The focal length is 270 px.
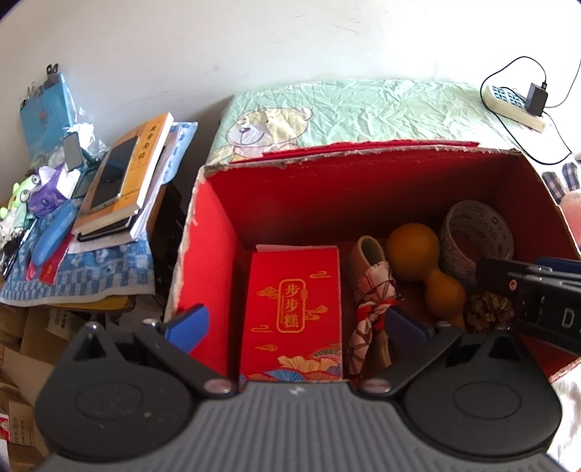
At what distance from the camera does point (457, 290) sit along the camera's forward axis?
0.690ft

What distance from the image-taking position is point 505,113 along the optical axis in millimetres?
402

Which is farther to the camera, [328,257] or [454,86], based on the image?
[454,86]

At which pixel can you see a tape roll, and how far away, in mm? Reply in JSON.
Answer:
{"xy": [476, 236], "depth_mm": 264}

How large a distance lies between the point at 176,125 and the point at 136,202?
252mm

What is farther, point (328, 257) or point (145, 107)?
point (145, 107)

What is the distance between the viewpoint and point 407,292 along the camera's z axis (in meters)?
0.242

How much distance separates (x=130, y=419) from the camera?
1.59 inches

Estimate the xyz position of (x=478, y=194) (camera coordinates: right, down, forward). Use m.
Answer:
(0.183, -0.048, 0.230)

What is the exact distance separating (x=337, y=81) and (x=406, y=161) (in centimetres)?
42.2

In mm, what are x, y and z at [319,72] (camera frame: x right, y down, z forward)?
(42, -366, 503)

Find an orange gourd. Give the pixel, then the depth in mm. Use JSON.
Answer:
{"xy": [425, 261], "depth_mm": 224}

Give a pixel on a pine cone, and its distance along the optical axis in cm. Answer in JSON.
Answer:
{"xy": [488, 312], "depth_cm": 19.6}

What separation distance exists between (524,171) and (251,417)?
271 mm

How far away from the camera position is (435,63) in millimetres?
459

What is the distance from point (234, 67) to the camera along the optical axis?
0.483 metres

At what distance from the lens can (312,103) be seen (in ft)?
1.534

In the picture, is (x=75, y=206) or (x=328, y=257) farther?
(x=75, y=206)

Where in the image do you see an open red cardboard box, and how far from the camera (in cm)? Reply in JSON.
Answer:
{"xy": [214, 232], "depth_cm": 21.0}

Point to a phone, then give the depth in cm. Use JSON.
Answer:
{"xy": [117, 164], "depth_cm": 39.0}

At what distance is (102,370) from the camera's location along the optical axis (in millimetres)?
53

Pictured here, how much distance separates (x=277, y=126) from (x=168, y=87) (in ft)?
1.043

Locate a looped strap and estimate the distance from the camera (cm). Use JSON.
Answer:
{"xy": [372, 294], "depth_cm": 21.8}
